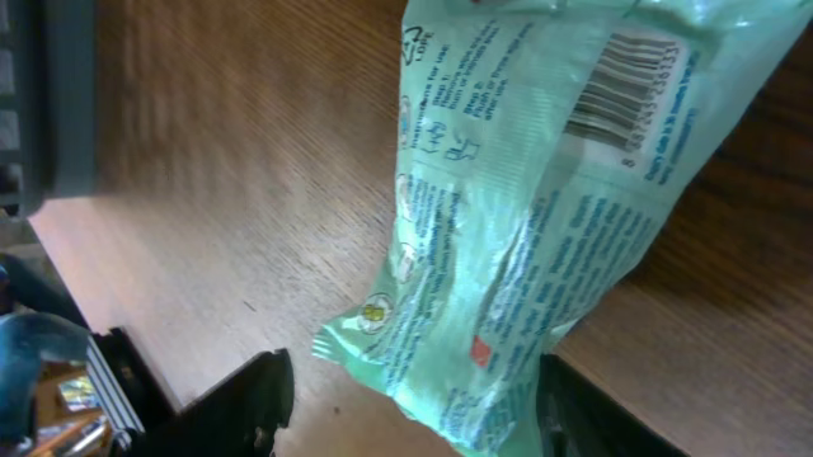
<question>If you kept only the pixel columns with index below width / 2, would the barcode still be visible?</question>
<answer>No.</answer>
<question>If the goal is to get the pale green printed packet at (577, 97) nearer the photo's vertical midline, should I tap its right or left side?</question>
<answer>Right.</answer>
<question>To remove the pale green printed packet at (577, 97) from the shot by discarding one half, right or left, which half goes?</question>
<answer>Right.</answer>
